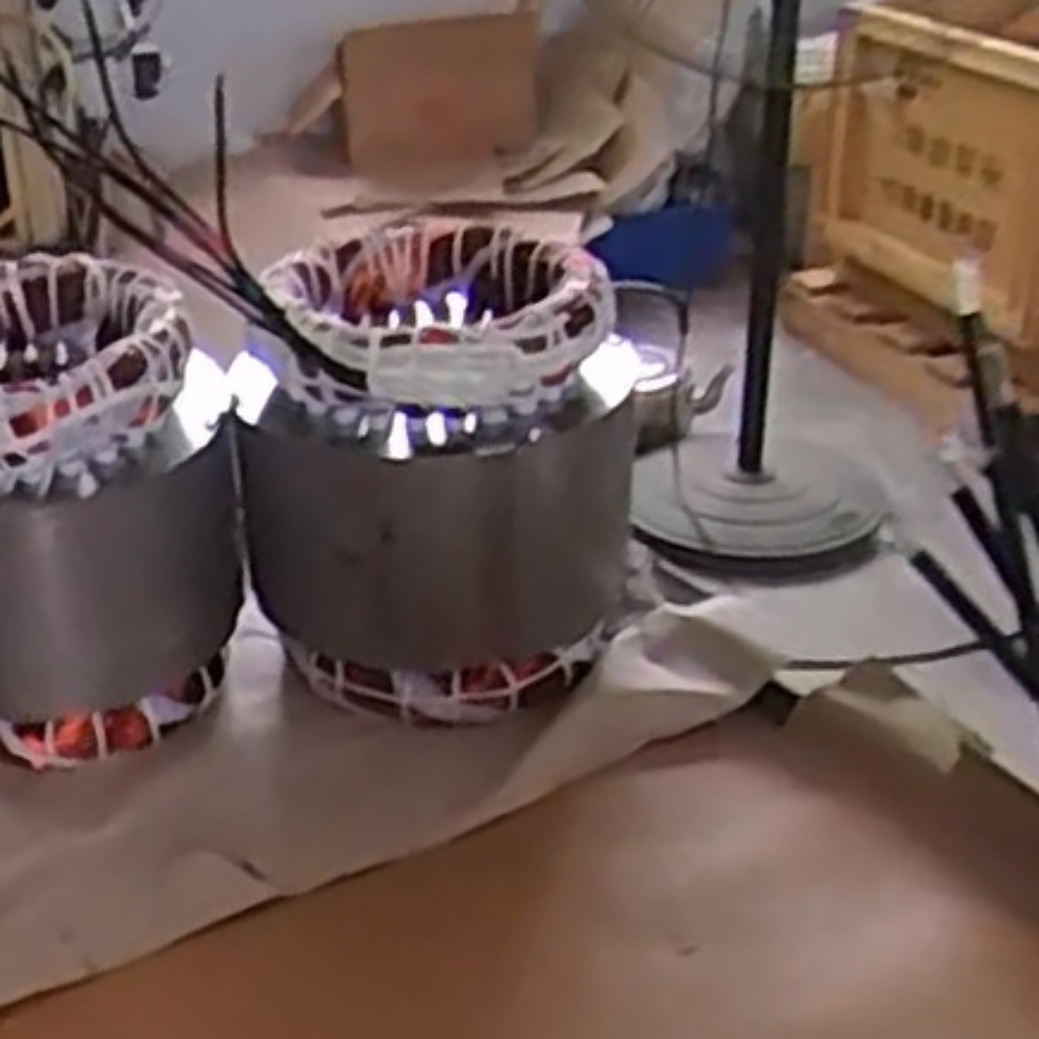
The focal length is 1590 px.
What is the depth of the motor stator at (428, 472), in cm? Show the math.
Edge pixels: (434, 219), (434, 725)
Physical span ≈ 19.4 cm
Apparent span = 725 - 219 = 506 px
Depth = focal length * physical span / apparent span = 1590 * 19.4 / 506 = 61.0 cm
